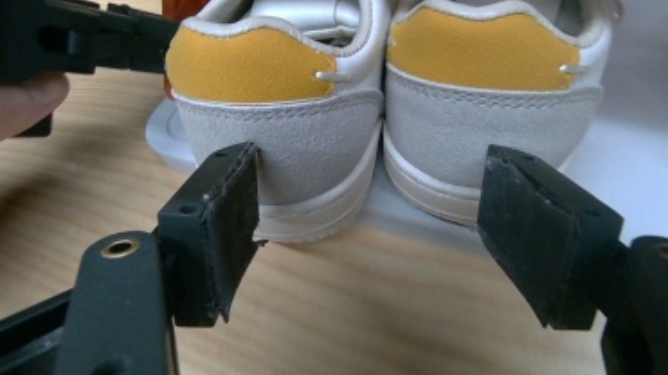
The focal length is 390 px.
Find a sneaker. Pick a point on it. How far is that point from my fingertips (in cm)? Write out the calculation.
Where the fingertips would meet: pixel (368, 181), depth ≈ 11.2 cm
Sneaker: pixel (506, 11), depth ≈ 8.2 cm
Forward = object depth - fingertip depth = 8.2 - 11.2 = -3.0 cm
Right of the fingertips ≈ 2.7 cm
Down from the fingertips ≈ -3.7 cm
Straight-line distance = √(forward² + right² + down²) = √((-3.0)² + 2.7² + (-3.7)²) = 5.5 cm
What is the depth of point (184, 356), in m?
0.127
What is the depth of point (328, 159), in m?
0.102
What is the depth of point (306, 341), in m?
0.125
